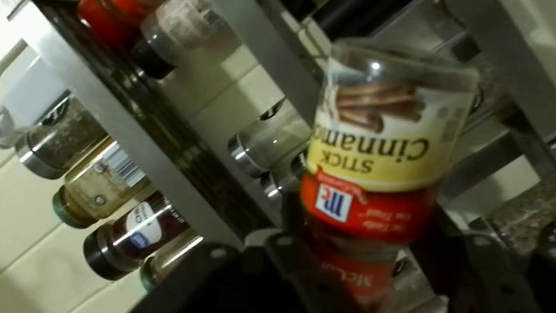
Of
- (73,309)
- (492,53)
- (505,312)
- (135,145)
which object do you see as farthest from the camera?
(73,309)

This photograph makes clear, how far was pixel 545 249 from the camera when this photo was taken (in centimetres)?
12.0

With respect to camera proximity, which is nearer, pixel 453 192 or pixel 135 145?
pixel 135 145

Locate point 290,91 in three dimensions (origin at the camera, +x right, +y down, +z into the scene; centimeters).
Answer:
(0.9, -4.6, 31.0)

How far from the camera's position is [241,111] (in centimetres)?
40.5

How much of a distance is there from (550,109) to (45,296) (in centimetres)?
52.8

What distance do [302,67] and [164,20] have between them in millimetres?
120

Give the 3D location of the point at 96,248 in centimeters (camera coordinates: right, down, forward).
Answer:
(-15.7, 8.0, 37.2)

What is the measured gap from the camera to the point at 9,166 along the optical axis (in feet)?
1.475

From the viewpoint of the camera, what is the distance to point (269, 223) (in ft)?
1.401

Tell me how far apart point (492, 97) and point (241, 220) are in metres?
0.221

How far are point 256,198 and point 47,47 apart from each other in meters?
0.215

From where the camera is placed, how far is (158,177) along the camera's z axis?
1.115ft

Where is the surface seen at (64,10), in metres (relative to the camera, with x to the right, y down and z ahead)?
(-0.175, -0.120, 0.361)

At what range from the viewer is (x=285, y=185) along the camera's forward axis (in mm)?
376

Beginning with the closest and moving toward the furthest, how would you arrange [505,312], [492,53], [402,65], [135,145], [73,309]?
[505,312], [402,65], [492,53], [135,145], [73,309]

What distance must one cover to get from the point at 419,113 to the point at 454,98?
0.011 meters

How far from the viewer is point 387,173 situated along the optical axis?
0.421 ft

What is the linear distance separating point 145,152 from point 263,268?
0.788 feet

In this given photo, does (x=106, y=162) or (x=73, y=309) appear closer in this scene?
(x=106, y=162)

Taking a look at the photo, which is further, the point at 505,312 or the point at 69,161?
the point at 69,161

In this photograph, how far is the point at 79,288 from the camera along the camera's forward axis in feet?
1.590

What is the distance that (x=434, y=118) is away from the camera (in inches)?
4.81
